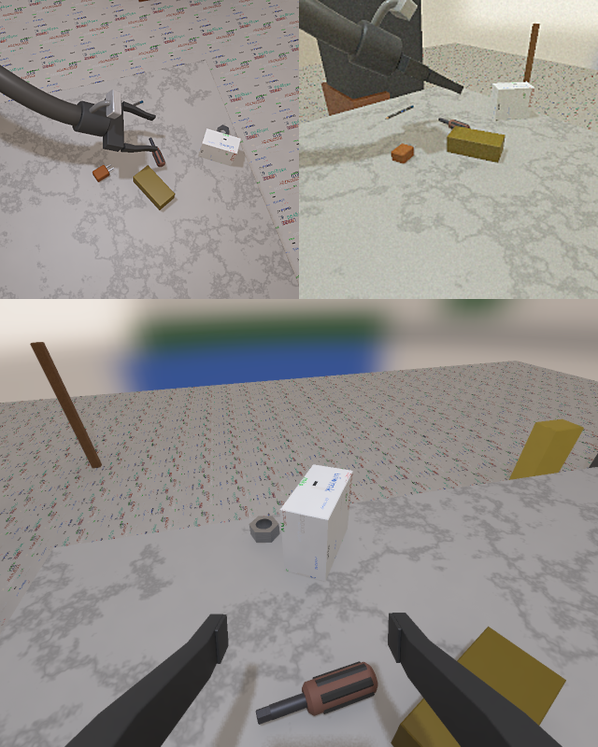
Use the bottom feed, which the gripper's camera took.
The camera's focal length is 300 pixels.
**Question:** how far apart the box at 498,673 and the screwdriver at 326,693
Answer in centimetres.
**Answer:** ~12 centimetres.

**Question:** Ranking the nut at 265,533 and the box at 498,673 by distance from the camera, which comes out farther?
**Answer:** The nut.

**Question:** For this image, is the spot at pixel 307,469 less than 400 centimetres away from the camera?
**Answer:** Yes.

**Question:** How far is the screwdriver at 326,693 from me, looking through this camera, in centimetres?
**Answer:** ~21 centimetres.

